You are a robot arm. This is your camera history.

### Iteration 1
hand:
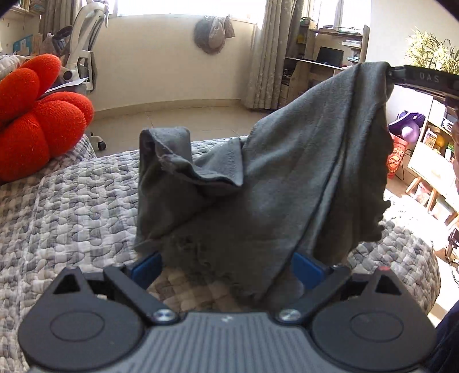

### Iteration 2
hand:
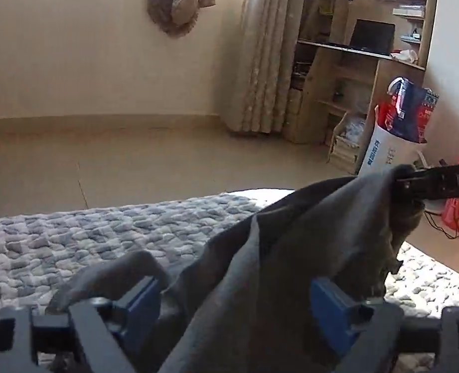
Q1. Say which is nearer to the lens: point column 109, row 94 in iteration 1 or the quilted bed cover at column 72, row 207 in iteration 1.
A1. The quilted bed cover at column 72, row 207 in iteration 1.


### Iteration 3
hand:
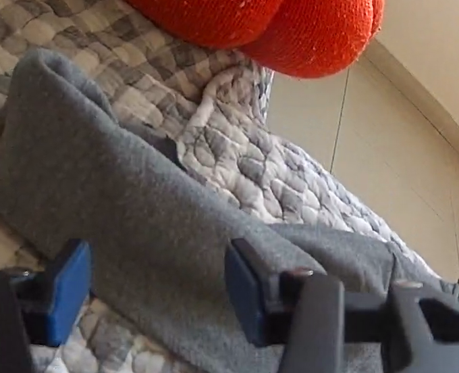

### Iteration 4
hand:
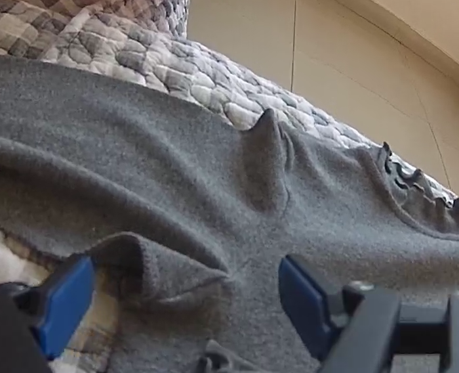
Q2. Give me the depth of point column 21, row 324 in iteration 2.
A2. The depth is 0.08 m.

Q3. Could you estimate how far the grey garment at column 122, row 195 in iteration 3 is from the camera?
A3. Maybe 0.17 m.

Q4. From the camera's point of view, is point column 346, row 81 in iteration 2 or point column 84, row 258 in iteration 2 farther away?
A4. That's point column 346, row 81 in iteration 2.

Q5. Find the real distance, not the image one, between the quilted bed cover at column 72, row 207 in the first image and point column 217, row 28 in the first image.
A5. Around 2.17 m, point to point.

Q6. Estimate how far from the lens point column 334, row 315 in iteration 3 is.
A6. 0.09 m from the camera.

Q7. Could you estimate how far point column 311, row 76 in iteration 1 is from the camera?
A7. 2.01 m from the camera.

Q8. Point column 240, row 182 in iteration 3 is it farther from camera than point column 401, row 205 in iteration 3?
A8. No

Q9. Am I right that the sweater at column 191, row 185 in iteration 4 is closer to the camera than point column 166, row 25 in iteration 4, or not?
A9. Yes

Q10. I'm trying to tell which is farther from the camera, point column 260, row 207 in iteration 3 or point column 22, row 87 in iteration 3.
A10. Point column 260, row 207 in iteration 3, it's more distant.

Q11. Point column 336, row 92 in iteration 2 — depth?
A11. Approximately 2.53 m.

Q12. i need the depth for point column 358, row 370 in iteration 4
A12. Roughly 0.07 m from the viewpoint.

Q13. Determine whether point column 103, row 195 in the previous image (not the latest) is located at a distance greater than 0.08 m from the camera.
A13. Yes

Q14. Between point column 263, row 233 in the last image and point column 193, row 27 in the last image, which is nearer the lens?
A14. Point column 263, row 233 in the last image, I think.

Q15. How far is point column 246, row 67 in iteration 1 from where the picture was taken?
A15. The camera is 2.07 m from point column 246, row 67 in iteration 1.

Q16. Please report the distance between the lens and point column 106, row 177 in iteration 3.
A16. It's about 0.17 m away.

